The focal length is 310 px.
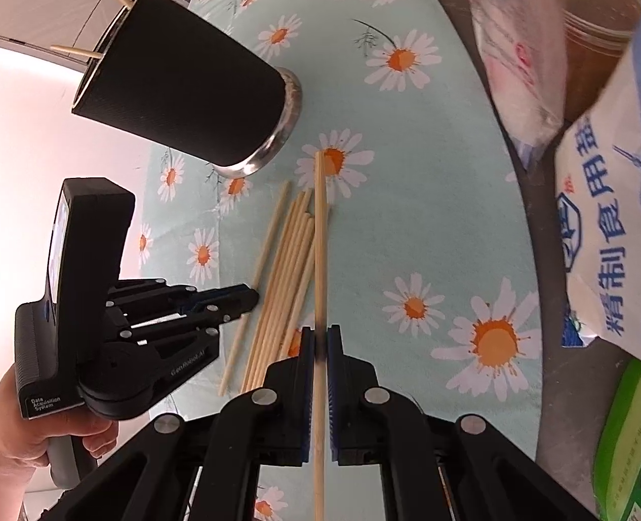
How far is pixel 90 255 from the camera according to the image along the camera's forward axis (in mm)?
100

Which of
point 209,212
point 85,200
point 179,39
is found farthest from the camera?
point 209,212

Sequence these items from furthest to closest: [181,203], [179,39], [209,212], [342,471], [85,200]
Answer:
[181,203], [209,212], [342,471], [179,39], [85,200]

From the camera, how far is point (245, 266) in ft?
0.833

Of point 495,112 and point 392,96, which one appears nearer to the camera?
point 495,112

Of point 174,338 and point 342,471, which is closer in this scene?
point 174,338

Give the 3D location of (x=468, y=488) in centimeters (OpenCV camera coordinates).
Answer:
(3.3, 5.1, 4.9)

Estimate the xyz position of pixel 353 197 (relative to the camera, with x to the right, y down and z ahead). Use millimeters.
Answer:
(22, -42, 205)

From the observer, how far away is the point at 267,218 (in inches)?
9.67

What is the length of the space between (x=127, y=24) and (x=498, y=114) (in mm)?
229

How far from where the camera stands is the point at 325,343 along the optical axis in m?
0.120

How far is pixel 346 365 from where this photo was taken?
0.096 metres

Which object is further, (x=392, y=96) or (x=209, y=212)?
(x=209, y=212)

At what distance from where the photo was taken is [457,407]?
0.154 metres

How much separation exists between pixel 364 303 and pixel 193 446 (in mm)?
145

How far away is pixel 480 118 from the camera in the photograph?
0.522 feet

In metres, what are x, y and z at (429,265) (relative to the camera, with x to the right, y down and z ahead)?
(0.064, 0.003, 0.174)

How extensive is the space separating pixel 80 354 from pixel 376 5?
331 mm

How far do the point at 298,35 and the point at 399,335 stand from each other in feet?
0.949

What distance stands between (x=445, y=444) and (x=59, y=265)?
0.146m

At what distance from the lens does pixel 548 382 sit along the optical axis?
128mm

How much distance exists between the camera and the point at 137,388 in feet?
0.376

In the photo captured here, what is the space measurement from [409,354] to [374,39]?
0.239 meters
